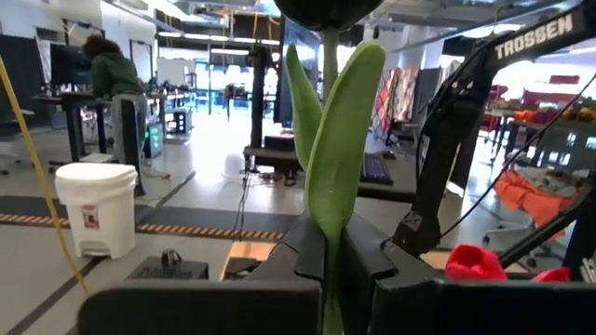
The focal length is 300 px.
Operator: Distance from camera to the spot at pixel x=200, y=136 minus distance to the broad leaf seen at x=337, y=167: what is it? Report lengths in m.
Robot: 5.4m.
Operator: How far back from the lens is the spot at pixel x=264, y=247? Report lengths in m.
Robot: 0.8m.
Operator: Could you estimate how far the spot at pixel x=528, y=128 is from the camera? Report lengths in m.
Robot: 3.8m.
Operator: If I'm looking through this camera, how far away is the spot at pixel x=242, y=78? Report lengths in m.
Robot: 5.3m.
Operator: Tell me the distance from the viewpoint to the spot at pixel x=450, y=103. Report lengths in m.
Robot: 0.5m.
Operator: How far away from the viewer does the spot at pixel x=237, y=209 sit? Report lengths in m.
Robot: 3.0m.
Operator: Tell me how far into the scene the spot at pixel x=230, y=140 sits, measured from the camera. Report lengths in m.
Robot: 5.4m.
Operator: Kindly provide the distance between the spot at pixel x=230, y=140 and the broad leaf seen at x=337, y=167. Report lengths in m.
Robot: 5.5m.
